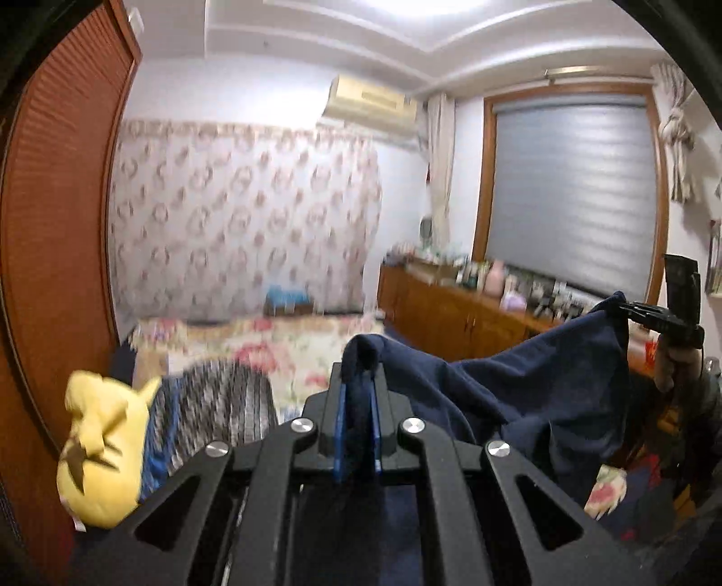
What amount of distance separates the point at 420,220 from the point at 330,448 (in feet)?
8.835

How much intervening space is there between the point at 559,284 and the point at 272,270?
2.075 meters

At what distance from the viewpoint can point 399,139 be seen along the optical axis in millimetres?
2211

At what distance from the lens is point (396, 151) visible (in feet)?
7.361

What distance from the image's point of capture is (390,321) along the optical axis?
7.988ft

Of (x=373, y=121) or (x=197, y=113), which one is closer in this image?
(x=197, y=113)

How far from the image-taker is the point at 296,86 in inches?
66.18

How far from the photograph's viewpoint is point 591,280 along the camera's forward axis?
1.267 metres

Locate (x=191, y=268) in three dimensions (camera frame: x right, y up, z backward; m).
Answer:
(-1.217, 0.222, -1.755)

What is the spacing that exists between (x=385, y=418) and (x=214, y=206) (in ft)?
6.768

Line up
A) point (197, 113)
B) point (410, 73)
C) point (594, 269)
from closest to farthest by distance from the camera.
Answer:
1. point (594, 269)
2. point (197, 113)
3. point (410, 73)

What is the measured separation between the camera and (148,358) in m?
0.885

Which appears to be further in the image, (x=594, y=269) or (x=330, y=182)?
(x=330, y=182)

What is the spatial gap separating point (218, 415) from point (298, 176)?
196.8cm

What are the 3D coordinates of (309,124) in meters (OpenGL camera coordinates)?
(-0.386, 1.367, -1.840)

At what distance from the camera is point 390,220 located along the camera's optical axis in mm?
2425

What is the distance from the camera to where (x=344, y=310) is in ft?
7.866
